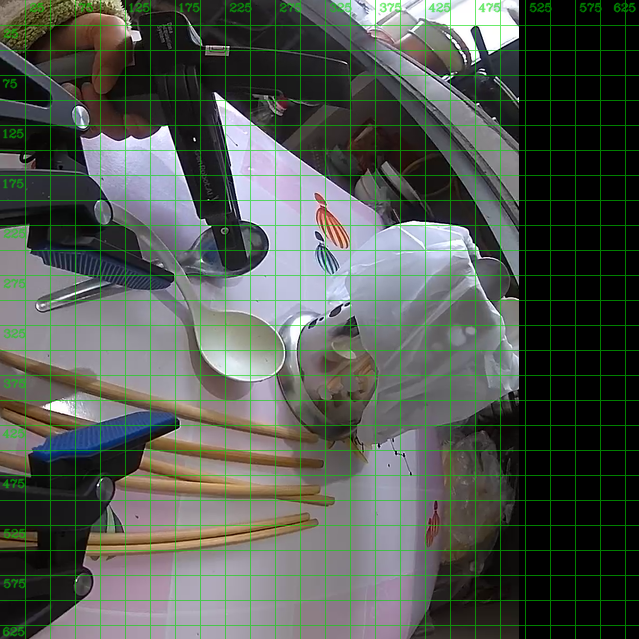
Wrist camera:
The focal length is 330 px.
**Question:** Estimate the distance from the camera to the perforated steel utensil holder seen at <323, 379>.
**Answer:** 24.2 centimetres

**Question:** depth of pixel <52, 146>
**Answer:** 6.5 centimetres

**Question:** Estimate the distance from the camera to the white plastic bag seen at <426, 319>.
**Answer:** 17.1 centimetres

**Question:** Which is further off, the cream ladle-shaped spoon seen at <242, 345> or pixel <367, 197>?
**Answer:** pixel <367, 197>

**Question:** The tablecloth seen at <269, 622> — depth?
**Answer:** 15.5 centimetres

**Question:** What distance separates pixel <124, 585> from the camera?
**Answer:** 12.2 centimetres

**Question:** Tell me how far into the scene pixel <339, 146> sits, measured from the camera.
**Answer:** 91.3 centimetres

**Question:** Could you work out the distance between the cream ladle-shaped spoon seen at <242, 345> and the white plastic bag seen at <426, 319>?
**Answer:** 11.9 centimetres

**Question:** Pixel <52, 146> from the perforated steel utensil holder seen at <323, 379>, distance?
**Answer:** 22.2 centimetres

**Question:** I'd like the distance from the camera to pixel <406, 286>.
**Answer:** 18.1 centimetres

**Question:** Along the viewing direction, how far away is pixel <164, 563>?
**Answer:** 14.2 centimetres

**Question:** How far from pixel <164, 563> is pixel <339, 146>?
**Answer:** 106.5 centimetres

